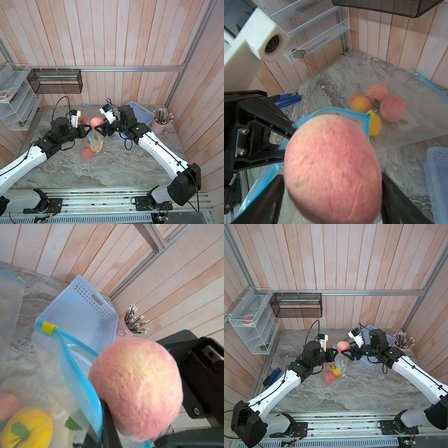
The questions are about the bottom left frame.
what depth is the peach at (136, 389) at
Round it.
0.08 m
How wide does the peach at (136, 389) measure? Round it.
0.06 m
